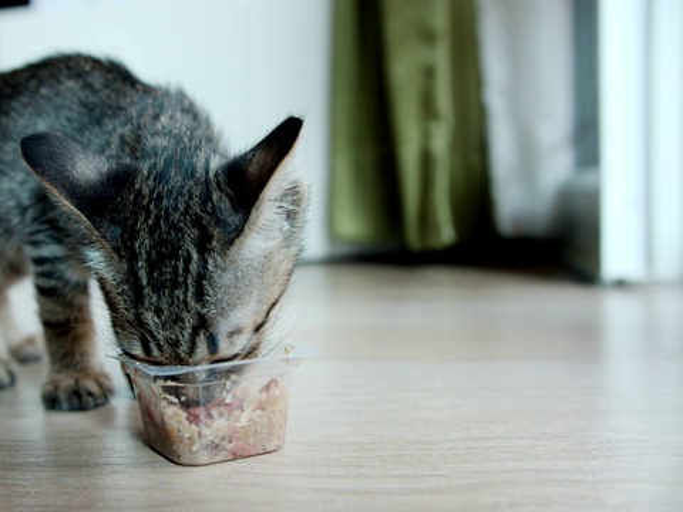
Question: Can you tell how far the clear plastic food container is from the camera? A rough figure will do. Reply in plain English.
Answer: About 0.43 metres from the camera.

